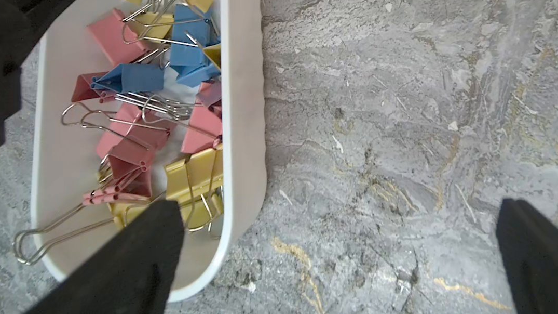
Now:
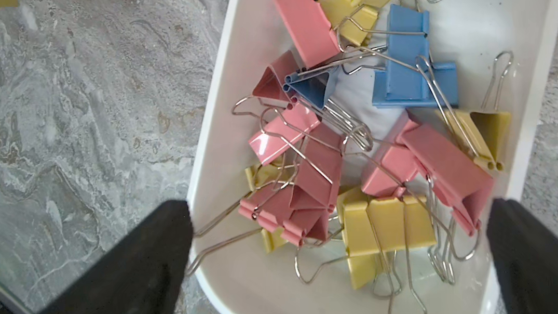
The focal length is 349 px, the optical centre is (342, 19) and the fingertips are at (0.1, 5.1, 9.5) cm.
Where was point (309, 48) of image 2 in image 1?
[117, 55]
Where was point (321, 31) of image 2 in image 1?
[128, 41]
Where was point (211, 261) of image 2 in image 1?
[59, 250]
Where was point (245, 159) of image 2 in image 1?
[96, 167]
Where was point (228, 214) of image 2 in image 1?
[78, 211]
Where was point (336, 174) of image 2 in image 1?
[158, 145]
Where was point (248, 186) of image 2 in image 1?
[101, 188]
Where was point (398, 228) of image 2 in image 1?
[208, 168]
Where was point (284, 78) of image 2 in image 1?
[92, 80]
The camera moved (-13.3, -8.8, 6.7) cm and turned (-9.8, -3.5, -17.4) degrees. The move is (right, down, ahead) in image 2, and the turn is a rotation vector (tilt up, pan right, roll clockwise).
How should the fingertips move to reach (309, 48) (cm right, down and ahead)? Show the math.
Same point in image 1: (117, 55)
Lens distortion: small
Without the rotation = (117, 55) rotated by (9.8, 3.5, 17.4) degrees = (152, -68)
Disparity in x = 152 - 309 = -157 px
Pixels from centre = 152 - 342 = -190 px
Depth = (focal length · move right - pixels from centre · move ahead) / disparity = (349 · (-13.3) - (-190) · 6.7) / (-157) = (-4641.7 - (-1273)) / (-157) = -3368.7 / (-157) = 21.5 cm
Right of the camera = (x - centre x) · depth / focal length = (309 - 342) · 21.5 / 349 = -2.0 cm
Down from the camera = (y - centre y) · depth / focal length = (48 - 19) · 21.5 / 349 = 1.8 cm
Offset = (right, down, depth) - fingertips = (-2.0, 1.8, 21.5) - (0.1, 5.1, 9.5) = (-2.1, -3.3, 12.0) cm
Would the fingertips close on that exact spot? no
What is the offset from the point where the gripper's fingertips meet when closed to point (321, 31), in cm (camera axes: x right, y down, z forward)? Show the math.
Same point in image 1: (128, 41)
Lens distortion: small
Without the rotation = (128, 41) rotated by (9.8, 3.5, 17.4) degrees = (164, -79)
Disparity in x = 164 - 321 = -157 px
Pixels from centre = 164 - 342 = -178 px
Depth = (focal length · move right - pixels from centre · move ahead) / disparity = (349 · (-13.3) - (-178) · 6.7) / (-157) = (-4641.7 - (-1192.6)) / (-157) = -3449.1 / (-157) = 22.0 cm
Right of the camera = (x - centre x) · depth / focal length = (321 - 342) · 22.0 / 349 = -1.3 cm
Down from the camera = (y - centre y) · depth / focal length = (31 - 19) · 22.0 / 349 = 0.8 cm
Offset = (right, down, depth) - fingertips = (-1.3, 0.8, 22.0) - (0.1, 5.1, 9.5) = (-1.4, -4.3, 12.5) cm
Would the fingertips close on that exact spot? no
